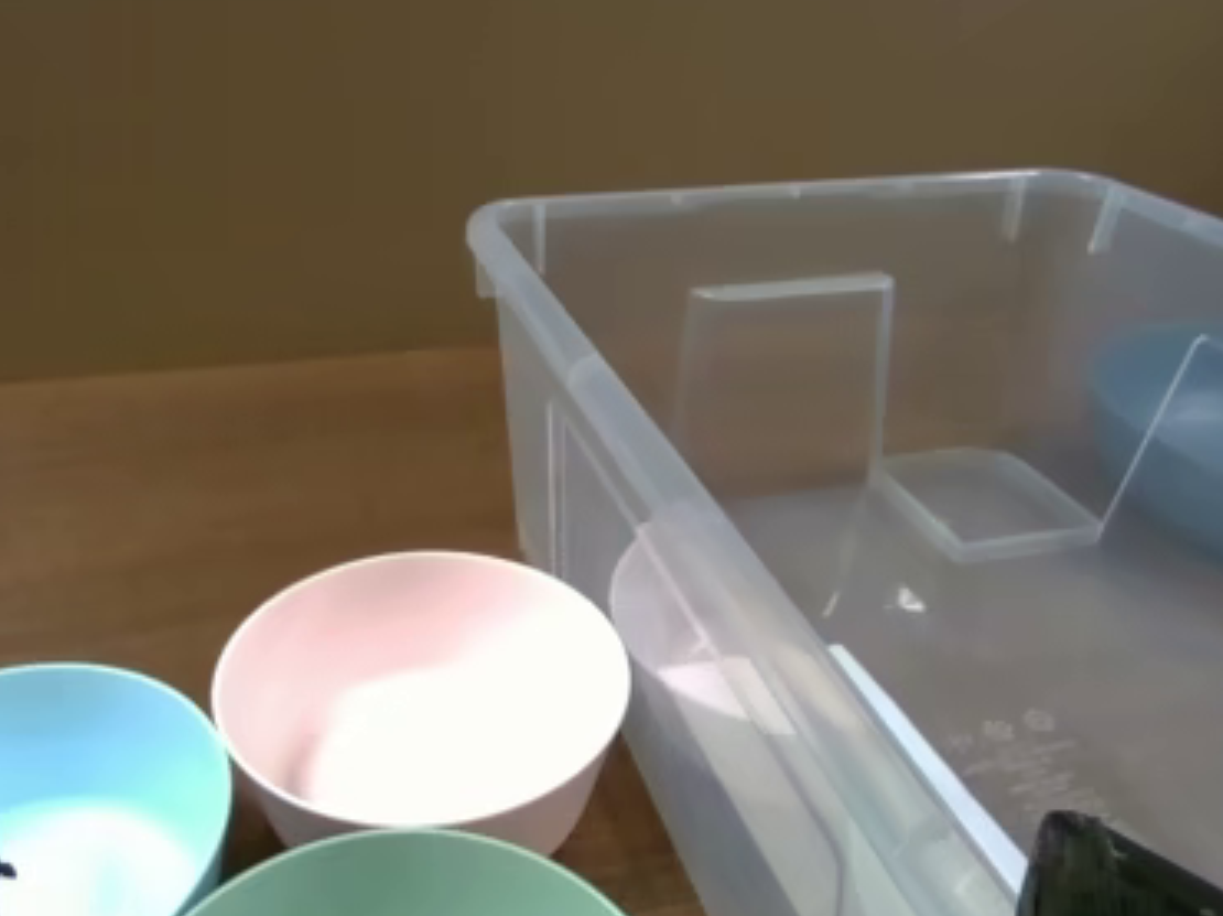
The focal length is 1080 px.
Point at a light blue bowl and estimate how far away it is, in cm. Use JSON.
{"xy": [67, 749], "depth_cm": 31.3}
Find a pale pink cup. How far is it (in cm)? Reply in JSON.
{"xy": [421, 686], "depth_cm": 35.9}
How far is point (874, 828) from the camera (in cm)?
15.5
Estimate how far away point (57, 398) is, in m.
0.57
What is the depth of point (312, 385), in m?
0.58
